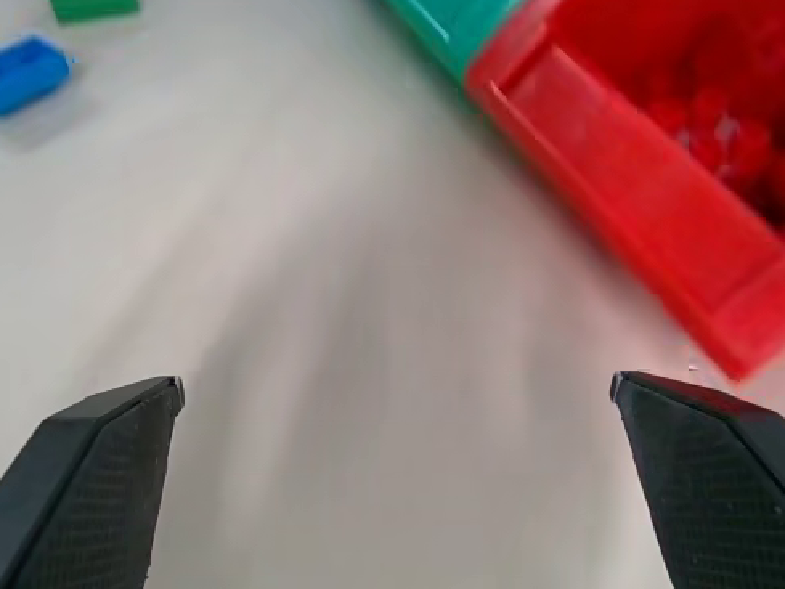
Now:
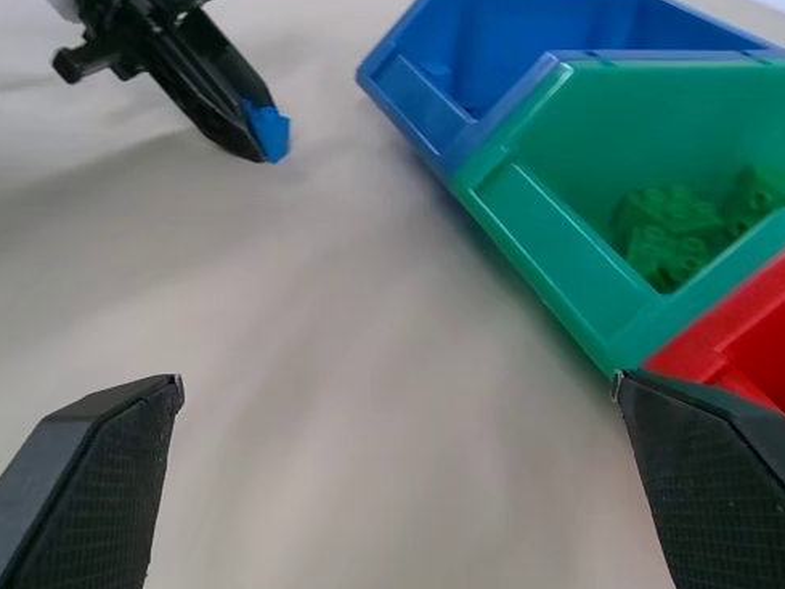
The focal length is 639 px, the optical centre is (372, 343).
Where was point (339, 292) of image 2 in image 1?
[209, 54]
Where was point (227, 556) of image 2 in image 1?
[92, 270]
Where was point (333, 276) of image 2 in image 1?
[204, 40]
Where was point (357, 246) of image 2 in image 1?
[230, 12]
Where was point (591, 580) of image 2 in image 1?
[429, 269]
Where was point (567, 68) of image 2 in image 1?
out of view
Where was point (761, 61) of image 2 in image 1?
out of view
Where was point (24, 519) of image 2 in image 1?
on the gripper
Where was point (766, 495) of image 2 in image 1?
on the gripper
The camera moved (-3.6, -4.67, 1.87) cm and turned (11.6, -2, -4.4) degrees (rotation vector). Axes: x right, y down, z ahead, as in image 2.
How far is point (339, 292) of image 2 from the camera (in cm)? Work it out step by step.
In image 1: (209, 54)
Lens distortion: small
With the camera's turn undone = (209, 54) rotated by (-11.6, 2, 4.4) degrees = (259, 190)
Disparity in y = 190 - 292 = -102 px
Pixels from centre = 190 - 343 = -153 px
Depth = (focal length * move down - pixels from centre * move ahead) / disparity = (639 * (-4.67) - (-153) * 1.87) / (-102) = (-2984.13 - (-286.11)) / (-102) = -2698.02 / (-102) = 26.5 cm
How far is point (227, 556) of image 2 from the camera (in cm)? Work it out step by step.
In image 1: (92, 270)
Lens distortion: small
With the camera's turn undone = (92, 270) rotated by (-11.6, 2, 4.4) degrees = (121, 380)
Disparity in y = 380 - 556 = -176 px
Pixels from centre = 380 - 343 = 37 px
Depth = (focal length * move down - pixels from centre * move ahead) / disparity = (639 * (-4.67) - 37 * 1.87) / (-176) = (-2984.13 - 69.19) / (-176) = -3053.32 / (-176) = 17.3 cm
